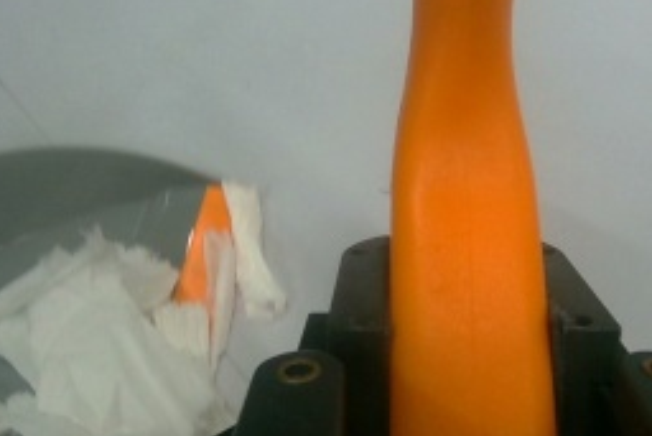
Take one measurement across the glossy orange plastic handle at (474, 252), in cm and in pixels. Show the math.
Physical size ≈ 2.3 cm
Edge pixels: (394, 255), (541, 250)
Size in pixels = √((541 − 394)² + (255 − 250)²) = 147 px
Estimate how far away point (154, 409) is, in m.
0.186
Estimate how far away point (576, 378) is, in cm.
7.7
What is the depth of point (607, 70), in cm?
22.3
